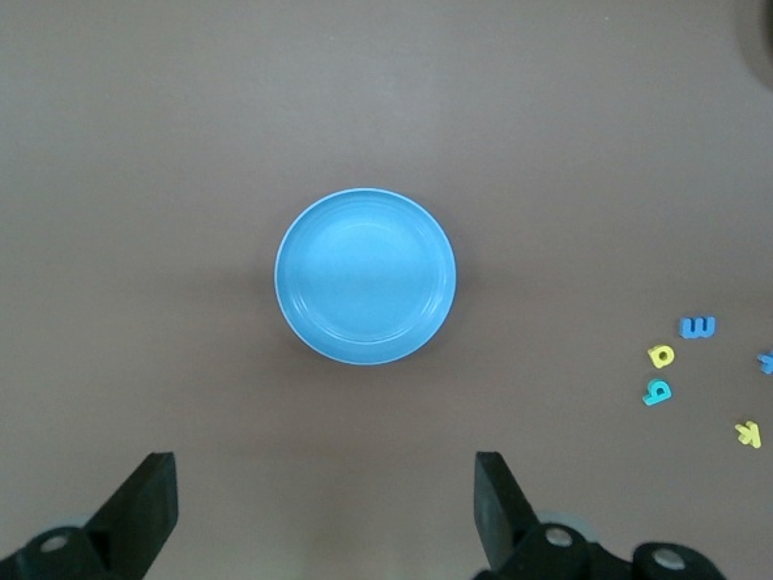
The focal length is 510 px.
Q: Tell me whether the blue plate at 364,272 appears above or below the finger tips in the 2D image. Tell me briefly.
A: In the 2D image, the blue plate at 364,272 is above the finger tips.
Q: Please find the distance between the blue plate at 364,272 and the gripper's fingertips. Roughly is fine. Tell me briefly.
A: The blue plate at 364,272 lies roughly 41 centimetres from the fingertips.
